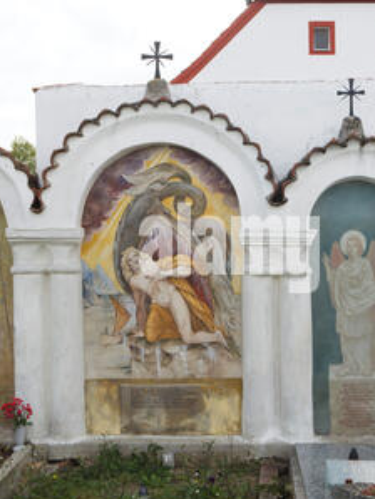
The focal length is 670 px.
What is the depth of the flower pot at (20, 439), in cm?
1068.0
